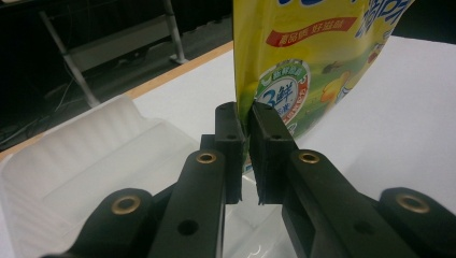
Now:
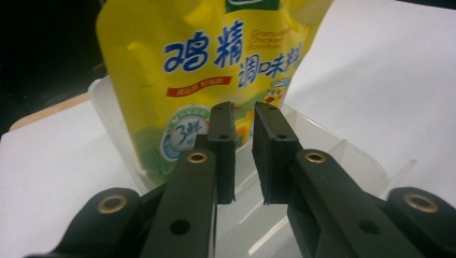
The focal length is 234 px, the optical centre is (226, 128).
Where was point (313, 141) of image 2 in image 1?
hidden
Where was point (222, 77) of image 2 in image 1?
moved
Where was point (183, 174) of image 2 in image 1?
on the gripper
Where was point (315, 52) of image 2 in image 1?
hidden
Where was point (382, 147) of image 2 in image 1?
hidden
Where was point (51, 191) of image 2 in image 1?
out of view
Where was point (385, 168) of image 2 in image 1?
hidden
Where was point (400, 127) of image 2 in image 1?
[347, 160]
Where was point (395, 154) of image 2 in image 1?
hidden
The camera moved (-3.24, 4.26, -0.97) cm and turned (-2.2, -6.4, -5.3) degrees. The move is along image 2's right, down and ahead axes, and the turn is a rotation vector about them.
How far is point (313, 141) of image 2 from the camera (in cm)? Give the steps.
Match in image 1: hidden, so can't triangulate
Depth by eye ≈ 25.4 cm
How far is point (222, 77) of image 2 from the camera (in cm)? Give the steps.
Match in image 1: it moved, so can't triangulate
Depth by eye ≈ 14.5 cm
